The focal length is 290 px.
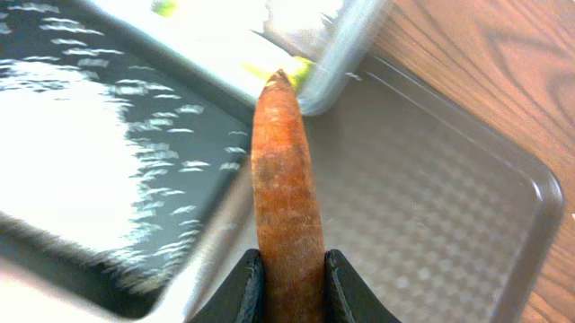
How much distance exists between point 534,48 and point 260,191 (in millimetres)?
378

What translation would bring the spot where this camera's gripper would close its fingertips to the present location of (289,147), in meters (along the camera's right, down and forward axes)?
(0.001, -0.039, 0.003)

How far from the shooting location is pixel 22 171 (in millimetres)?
234

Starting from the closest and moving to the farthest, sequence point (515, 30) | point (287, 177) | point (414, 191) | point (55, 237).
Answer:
point (287, 177) < point (55, 237) < point (414, 191) < point (515, 30)

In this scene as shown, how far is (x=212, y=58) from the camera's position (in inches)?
9.37

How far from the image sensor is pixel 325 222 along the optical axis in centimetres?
27.2

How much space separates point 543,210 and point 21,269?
49.6 cm

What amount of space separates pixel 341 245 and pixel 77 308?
234 mm

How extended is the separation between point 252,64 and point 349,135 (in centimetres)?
11.0

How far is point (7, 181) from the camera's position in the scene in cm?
23.2

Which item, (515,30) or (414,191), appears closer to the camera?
(414,191)

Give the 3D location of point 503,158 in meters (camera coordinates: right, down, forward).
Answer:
(0.225, -0.004, 0.305)

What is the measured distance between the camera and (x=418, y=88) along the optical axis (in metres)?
0.291

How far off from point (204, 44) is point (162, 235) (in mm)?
165

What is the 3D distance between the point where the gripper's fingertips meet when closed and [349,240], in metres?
0.194

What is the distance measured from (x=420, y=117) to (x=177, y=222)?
250 millimetres

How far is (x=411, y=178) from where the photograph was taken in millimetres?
287

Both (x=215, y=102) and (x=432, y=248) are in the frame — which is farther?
(x=432, y=248)

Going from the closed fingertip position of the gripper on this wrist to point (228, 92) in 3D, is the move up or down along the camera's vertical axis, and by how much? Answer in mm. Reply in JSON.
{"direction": "up", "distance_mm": 93}

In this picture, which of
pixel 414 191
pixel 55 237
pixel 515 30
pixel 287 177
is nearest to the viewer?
pixel 287 177

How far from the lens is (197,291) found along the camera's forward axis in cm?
25.3

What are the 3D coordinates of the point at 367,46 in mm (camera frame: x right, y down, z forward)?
(76, -113, 283)

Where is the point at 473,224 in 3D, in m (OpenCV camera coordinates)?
(0.188, 0.065, 0.297)

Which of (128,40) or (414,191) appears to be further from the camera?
(414,191)

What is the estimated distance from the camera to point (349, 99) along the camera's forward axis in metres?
0.279

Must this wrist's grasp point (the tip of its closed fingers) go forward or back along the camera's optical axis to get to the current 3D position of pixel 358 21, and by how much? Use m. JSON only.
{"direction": "forward", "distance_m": 0.089}

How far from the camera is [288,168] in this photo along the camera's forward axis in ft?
0.312
